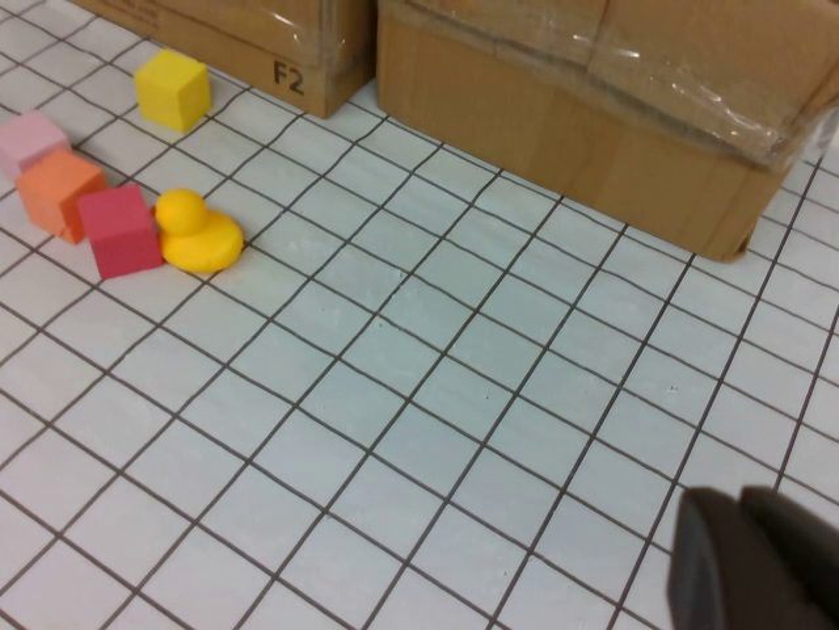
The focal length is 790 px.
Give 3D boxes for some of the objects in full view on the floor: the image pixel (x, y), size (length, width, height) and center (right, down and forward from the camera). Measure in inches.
- pink cube: [118, 225]; [1.5, 1.4, 1.3]; [-6.8, -1.8, 18.2] in
- orange cube: [50, 190]; [1.4, 1.4, 1.4]; [-8.1, -2.6, 18.5] in
- yellow rubber duck: [194, 238]; [1.8, 1.2, 1.5]; [-5.0, -1.8, 18.3] in

